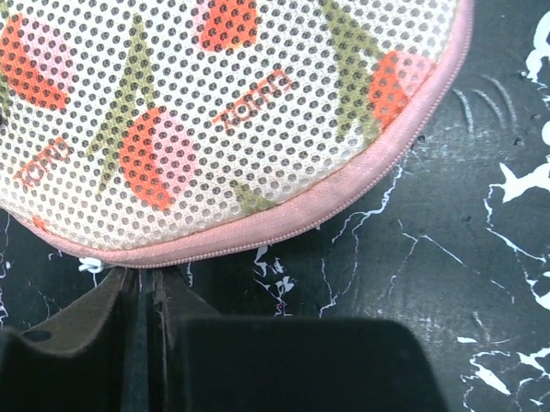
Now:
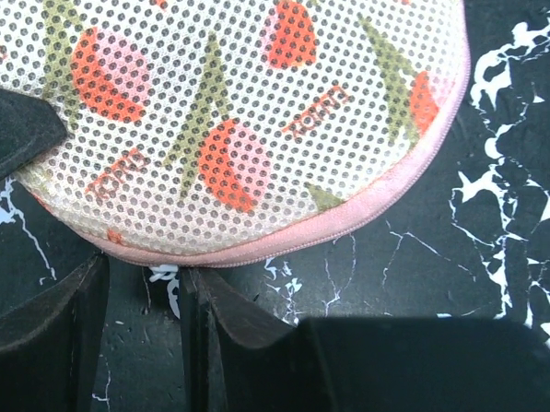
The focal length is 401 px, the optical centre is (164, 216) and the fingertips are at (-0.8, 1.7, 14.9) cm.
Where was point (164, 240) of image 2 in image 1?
[81, 233]
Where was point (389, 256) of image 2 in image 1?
[399, 262]
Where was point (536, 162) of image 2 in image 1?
out of view
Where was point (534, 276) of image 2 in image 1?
out of view
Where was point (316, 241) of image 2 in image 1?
[241, 246]
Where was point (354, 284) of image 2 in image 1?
[353, 290]
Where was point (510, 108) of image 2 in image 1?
out of view
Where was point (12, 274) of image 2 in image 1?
[27, 248]
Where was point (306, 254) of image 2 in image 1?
[300, 251]
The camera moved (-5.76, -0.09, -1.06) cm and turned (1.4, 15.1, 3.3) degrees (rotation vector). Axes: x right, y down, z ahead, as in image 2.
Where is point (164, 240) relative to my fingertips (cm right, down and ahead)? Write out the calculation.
In image 1: (81, 233)
Lens distortion: small
Without the rotation = (81, 233) rotated by (-1.4, -15.1, -3.3) degrees = (-37, 253)
Parallax in x = -37 - 164 = -201 px
Pixels from centre = -37 - 164 = -201 px
Depth = (focal length * move right - pixels from centre * move ahead) / parallax = (401 * (-5.76) - (-201) * (-1.06)) / (-201) = (-2309.76 - 213.06) / (-201) = -2522.82 / (-201) = 12.6 cm
Right of the camera = (x - centre x) * depth / focal length = (164 - 164) * 12.6 / 401 = 0.0 cm
Down from the camera = (y - centre y) * depth / focal length = (240 - 216) * 12.6 / 401 = 0.8 cm
From the fingertips = (right, down, depth) - fingertips = (0.0, 0.8, 12.6) - (-0.8, 1.7, 14.9) = (0.8, -0.9, -2.3) cm
Between the fingers? no
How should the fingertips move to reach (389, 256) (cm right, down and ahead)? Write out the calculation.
In image 1: (399, 262)
Lens distortion: small
Without the rotation = (399, 262) rotated by (-1.4, -15.1, -3.3) degrees = (276, 257)
Parallax in x = 276 - 389 = -113 px
Pixels from centre = 276 - 164 = 112 px
Depth = (focal length * move right - pixels from centre * move ahead) / parallax = (401 * (-5.76) - 112 * (-1.06)) / (-113) = (-2309.76 - (-118.72)) / (-113) = -2191.04 / (-113) = 19.4 cm
Right of the camera = (x - centre x) * depth / focal length = (389 - 164) * 19.4 / 401 = 10.9 cm
Down from the camera = (y - centre y) * depth / focal length = (256 - 216) * 19.4 / 401 = 1.9 cm
From the fingertips = (right, down, depth) - fingertips = (10.9, 1.9, 19.4) - (-0.8, 1.7, 14.9) = (11.7, 0.2, 4.5) cm
Between the fingers? no
